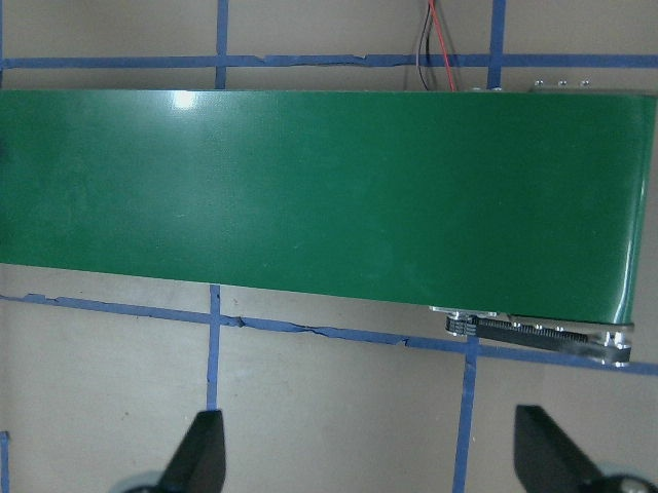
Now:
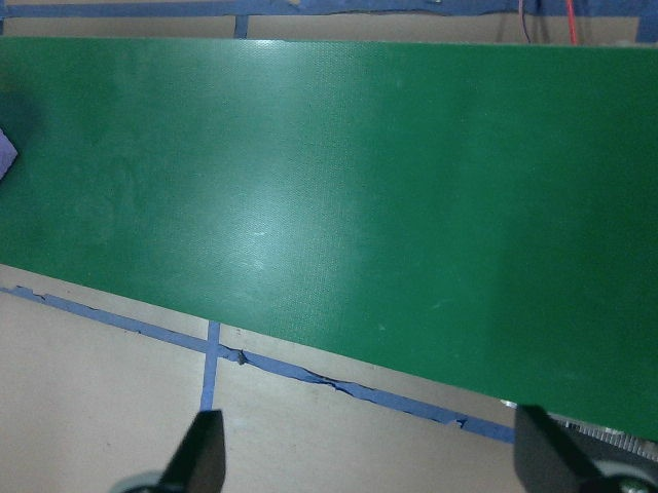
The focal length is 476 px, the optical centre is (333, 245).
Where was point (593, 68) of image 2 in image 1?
[460, 105]
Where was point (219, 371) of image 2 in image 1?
[222, 335]
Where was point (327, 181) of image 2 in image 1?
[307, 182]
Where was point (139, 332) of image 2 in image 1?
[150, 316]
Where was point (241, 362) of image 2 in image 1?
[240, 325]
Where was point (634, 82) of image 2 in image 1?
[483, 113]
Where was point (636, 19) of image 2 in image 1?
[486, 68]
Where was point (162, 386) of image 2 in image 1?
[174, 356]
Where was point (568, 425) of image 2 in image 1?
[470, 321]
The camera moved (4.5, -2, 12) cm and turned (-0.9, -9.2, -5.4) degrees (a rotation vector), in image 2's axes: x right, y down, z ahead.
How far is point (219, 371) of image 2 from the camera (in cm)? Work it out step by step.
Same point in image 1: (222, 335)
Lens distortion: small
Corrected for the turn = (222, 335) rotated by (0.9, 9.2, 5.4) degrees = (293, 318)
Disparity in x = 293 - 219 = 74 px
Pixels from centre = 293 - 333 = -40 px
Depth = (focal length × move right - pixels from centre × move ahead) / disparity = (476 × 4.5 - (-40) × 12) / 74 = (2142 - (-480)) / 74 = 2622 / 74 = 35.4 cm
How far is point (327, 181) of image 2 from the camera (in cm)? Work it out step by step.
Same point in image 1: (307, 182)
Lens distortion: small
Corrected for the turn = (307, 182) rotated by (0.9, 9.2, 5.4) degrees = (390, 175)
Disparity in x = 390 - 327 = 63 px
Pixels from centre = 390 - 333 = 57 px
Depth = (focal length × move right - pixels from centre × move ahead) / disparity = (476 × 4.5 - 57 × 12) / 63 = (2142 - 684) / 63 = 1458 / 63 = 23.1 cm
